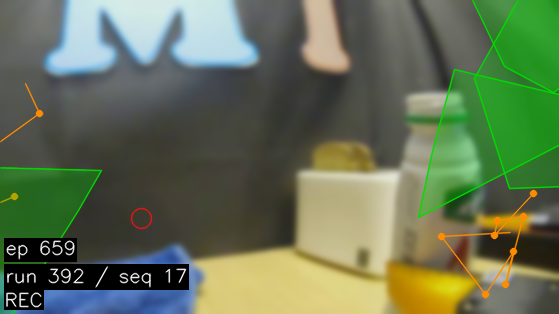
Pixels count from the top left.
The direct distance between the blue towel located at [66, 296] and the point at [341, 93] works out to 71.1 cm.
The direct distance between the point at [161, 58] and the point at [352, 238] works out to 48.4 cm.
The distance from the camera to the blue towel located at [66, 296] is 29.0 cm.
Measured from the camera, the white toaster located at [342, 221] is 53.2 cm away.
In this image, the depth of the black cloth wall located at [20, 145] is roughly 42.4 cm.
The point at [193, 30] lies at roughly 59.2 cm from the camera.
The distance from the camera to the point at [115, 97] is 51.4 cm.
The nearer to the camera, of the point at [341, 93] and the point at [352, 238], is the point at [352, 238].
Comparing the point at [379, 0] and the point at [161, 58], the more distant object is the point at [379, 0].
